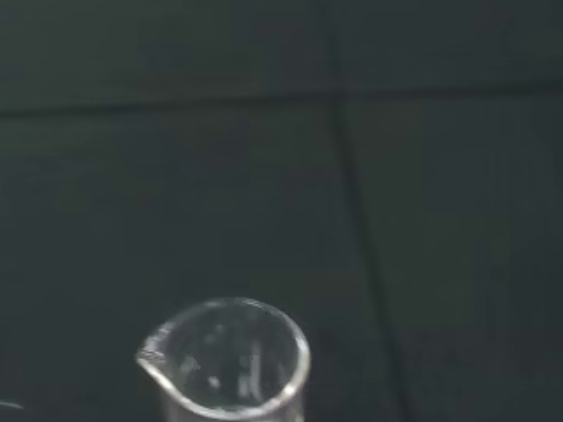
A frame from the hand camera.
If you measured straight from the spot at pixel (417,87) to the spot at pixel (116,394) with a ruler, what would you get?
13 inches
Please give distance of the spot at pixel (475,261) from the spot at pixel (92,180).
10 inches
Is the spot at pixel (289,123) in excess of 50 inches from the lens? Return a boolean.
false
